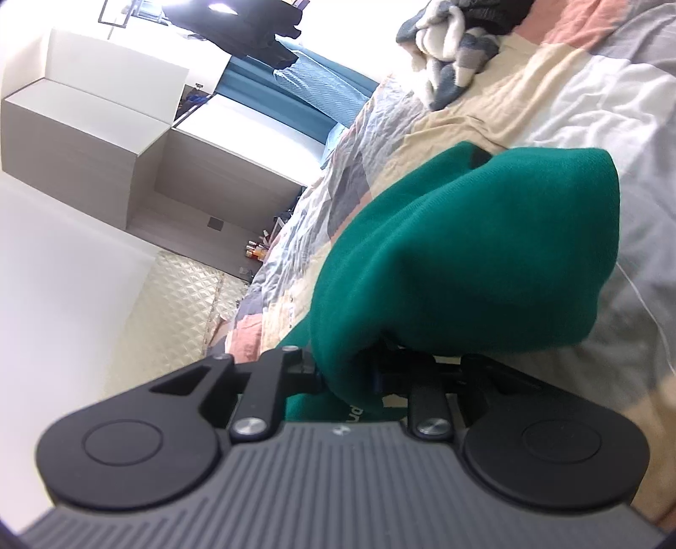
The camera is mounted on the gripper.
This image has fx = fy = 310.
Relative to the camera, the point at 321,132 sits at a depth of two thousand one hundred sixty-four millimetres.
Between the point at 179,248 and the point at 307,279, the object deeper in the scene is the point at 179,248.
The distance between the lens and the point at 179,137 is one thousand three hundred ninety-four millimetres.
